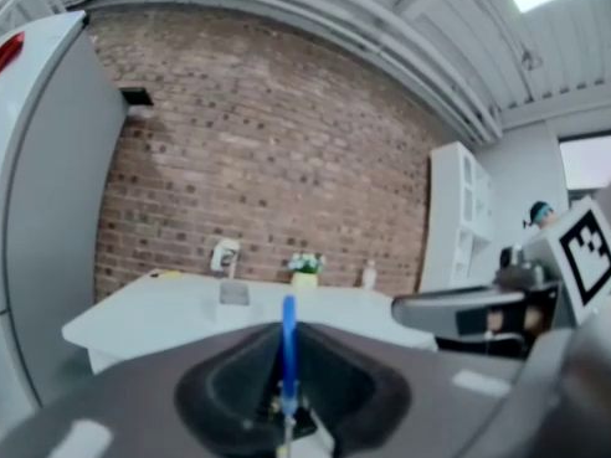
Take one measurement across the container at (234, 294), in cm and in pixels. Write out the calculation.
True span ≈ 8.4 cm
Edge pixels: (216, 305), (250, 305)
Span in the image = 250 − 216 = 34 px
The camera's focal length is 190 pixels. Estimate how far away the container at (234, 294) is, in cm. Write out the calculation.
Distance = focal length × true span ÷ span in the image = 190 × 8.4 ÷ 34 = 46.9 cm
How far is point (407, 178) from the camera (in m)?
1.268
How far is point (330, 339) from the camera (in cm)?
7.6
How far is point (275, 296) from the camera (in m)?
0.736
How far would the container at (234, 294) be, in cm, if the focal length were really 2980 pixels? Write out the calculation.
Distance = focal length × true span ÷ span in the image = 2980 × 8.4 ÷ 34 = 736.2 cm
